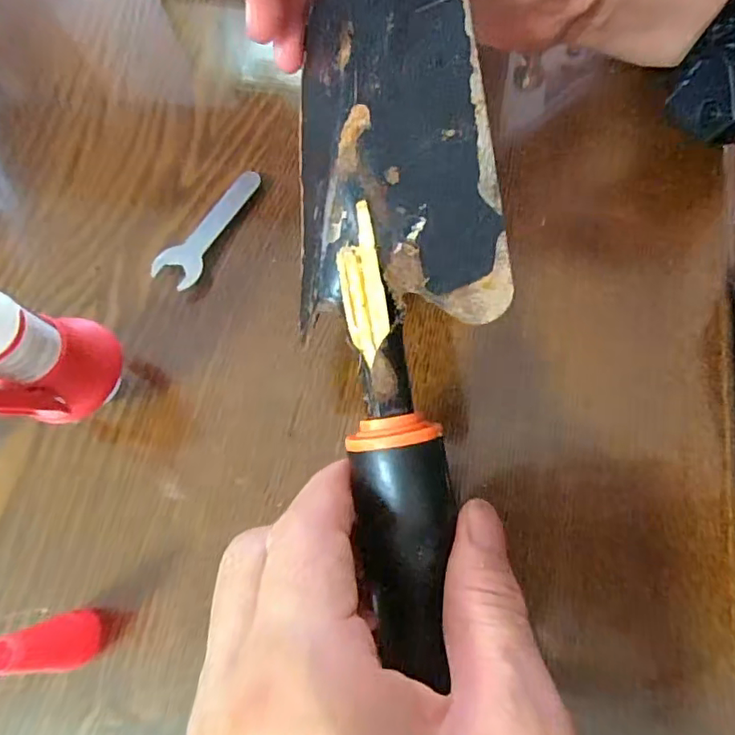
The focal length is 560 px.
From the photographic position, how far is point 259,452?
23.9 cm

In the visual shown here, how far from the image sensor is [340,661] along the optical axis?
4.69 inches

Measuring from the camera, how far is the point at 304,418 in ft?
0.795

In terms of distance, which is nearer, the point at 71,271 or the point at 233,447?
the point at 233,447

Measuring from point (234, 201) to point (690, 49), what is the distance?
0.730 feet

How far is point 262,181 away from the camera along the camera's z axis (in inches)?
10.70

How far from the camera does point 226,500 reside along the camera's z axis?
23.3 centimetres

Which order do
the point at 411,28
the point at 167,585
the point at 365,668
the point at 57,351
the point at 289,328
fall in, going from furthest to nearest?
the point at 289,328
the point at 167,585
the point at 57,351
the point at 411,28
the point at 365,668

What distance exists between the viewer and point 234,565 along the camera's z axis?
0.150 meters

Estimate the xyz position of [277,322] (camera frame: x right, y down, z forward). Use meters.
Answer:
(-0.039, -0.021, 0.253)

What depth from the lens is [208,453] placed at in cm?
24.1

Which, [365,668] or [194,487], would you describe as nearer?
[365,668]

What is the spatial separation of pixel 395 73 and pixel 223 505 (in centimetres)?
17.3

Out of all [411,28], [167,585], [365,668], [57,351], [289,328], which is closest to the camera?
[365,668]

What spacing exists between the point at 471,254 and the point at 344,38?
8.8 cm

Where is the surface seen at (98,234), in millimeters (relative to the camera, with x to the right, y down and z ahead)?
(-130, -66, 276)

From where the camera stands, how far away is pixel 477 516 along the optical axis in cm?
16.0

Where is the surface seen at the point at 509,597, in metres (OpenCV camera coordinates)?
(0.036, 0.057, 0.144)

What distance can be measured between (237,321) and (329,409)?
59mm

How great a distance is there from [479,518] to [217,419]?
5.15 inches

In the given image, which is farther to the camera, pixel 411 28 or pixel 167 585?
pixel 167 585

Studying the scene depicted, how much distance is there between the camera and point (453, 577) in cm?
14.7

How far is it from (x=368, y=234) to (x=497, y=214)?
0.126 feet
